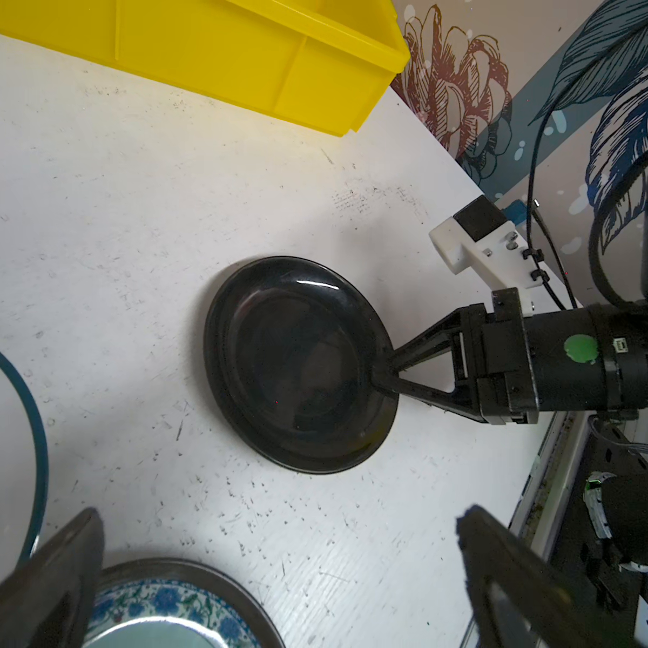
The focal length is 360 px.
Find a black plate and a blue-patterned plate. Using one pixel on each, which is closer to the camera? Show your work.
Black plate: pixel (295, 333), depth: about 27.6 cm
Blue-patterned plate: pixel (176, 603), depth: about 17.7 cm
Depths: 17.7 < 27.6
Closer: blue-patterned plate
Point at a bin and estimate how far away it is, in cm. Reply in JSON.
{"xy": [305, 61], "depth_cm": 33.2}
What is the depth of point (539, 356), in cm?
20.8
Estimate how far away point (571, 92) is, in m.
0.44
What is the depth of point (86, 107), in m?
0.29
